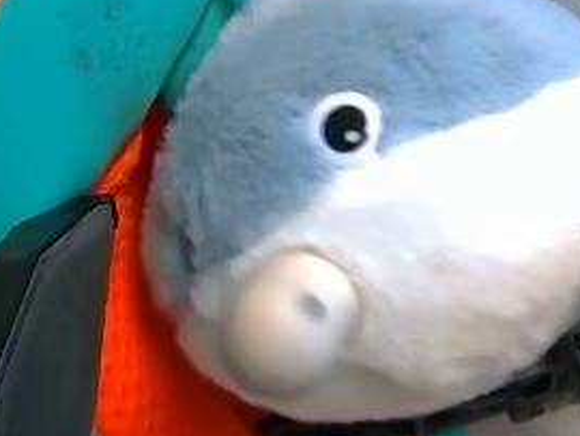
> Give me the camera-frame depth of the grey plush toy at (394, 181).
0.115 meters or so.
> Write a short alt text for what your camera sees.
Blue-grey and white plush toy up close
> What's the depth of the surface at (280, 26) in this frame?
I'd estimate 0.127 meters.
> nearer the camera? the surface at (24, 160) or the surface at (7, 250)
The nearer one is the surface at (7, 250).
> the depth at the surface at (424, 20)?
The surface at (424, 20) sits about 0.120 meters away.
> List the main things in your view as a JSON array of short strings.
["blue-grey and white plush toy", "white ball-like object with a dark spot", "bright orange-red textured material", "teal surface", "dark grey gripper part"]
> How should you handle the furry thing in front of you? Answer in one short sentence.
Grip its soft body gently and avoid pulling on the eye.
